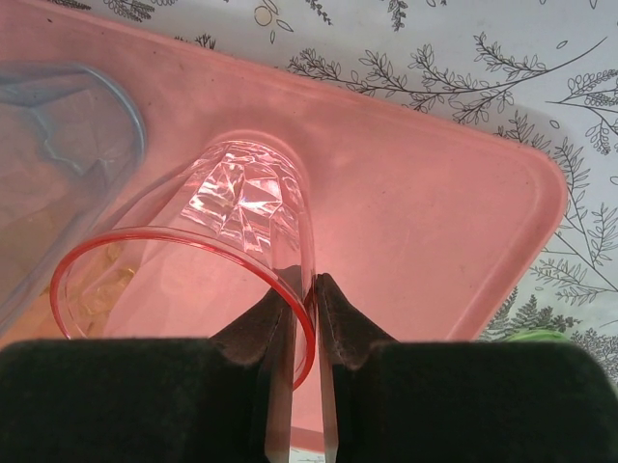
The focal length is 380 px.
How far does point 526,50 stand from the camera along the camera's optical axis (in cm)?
15.7

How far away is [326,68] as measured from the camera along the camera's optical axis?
0.541ft

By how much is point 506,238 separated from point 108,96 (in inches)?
8.06

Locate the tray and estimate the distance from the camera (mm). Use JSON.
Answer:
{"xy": [435, 212], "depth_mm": 196}

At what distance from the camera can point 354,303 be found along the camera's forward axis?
0.757ft

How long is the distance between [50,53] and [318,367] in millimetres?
232

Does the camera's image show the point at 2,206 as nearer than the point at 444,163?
Yes

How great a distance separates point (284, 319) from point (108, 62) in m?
0.144

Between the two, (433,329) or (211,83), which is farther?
(433,329)

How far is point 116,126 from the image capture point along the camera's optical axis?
161 mm

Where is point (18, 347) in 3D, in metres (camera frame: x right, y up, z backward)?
(-0.026, -0.011, -0.034)

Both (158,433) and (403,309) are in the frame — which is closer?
(158,433)

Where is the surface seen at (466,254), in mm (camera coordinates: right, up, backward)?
(85, -13, -207)

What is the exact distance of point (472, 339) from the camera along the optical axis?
233mm

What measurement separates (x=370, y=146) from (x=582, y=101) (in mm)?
95

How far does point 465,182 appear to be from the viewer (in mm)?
186

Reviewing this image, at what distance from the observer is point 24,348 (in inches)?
1.33

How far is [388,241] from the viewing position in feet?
0.677
